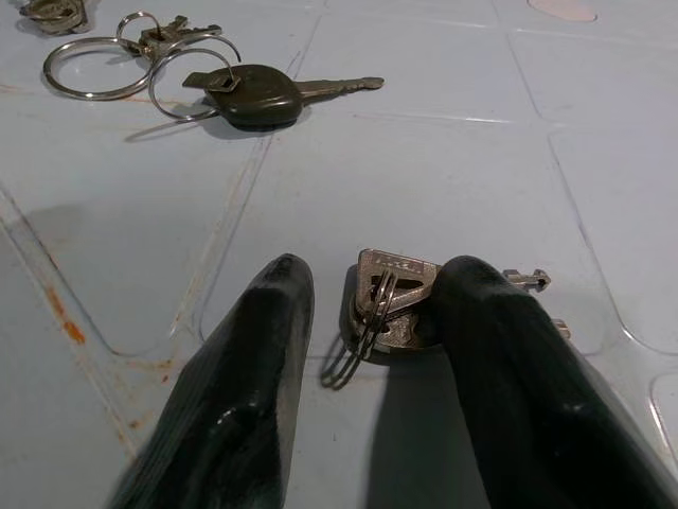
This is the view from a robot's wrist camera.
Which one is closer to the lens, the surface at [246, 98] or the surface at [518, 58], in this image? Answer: The surface at [246, 98].
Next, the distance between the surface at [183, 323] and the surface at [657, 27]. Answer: 36.4 cm.
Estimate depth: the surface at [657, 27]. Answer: 29.7 cm.
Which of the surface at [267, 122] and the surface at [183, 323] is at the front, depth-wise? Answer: The surface at [183, 323].
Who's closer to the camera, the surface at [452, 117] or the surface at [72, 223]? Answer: The surface at [72, 223].
